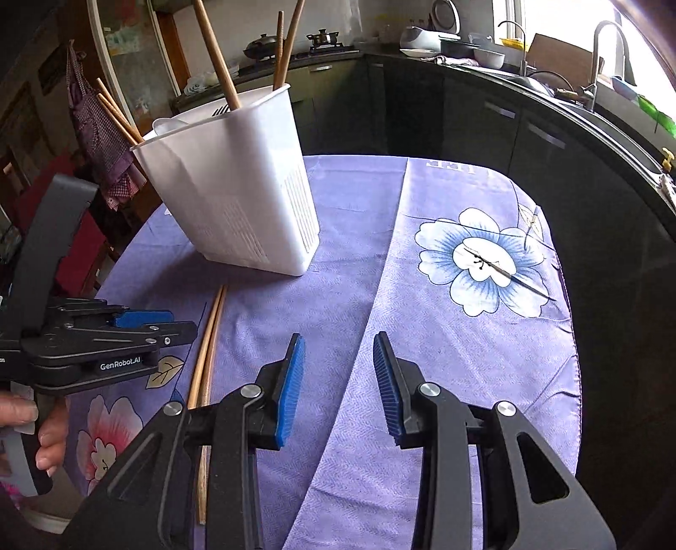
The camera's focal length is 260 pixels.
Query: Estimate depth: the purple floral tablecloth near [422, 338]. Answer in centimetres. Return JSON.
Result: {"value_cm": 18.6}
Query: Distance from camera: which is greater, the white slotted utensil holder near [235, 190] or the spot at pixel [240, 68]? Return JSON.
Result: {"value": "spot at pixel [240, 68]"}
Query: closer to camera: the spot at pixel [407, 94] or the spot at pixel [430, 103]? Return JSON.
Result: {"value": "spot at pixel [430, 103]"}
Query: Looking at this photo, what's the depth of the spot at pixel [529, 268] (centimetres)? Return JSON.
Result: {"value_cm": 20.4}
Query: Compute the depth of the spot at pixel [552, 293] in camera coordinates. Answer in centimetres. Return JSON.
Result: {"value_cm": 18.3}
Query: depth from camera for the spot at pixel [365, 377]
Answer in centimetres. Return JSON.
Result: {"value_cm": 17.5}
